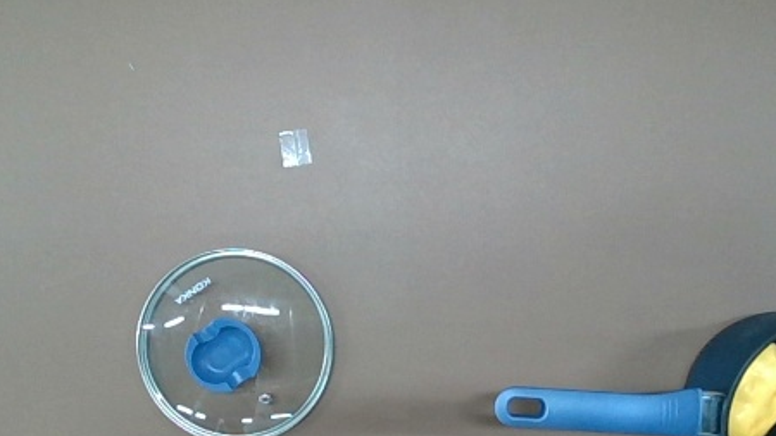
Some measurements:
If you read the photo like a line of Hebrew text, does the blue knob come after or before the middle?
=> After.
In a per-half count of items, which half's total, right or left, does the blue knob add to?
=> Left.
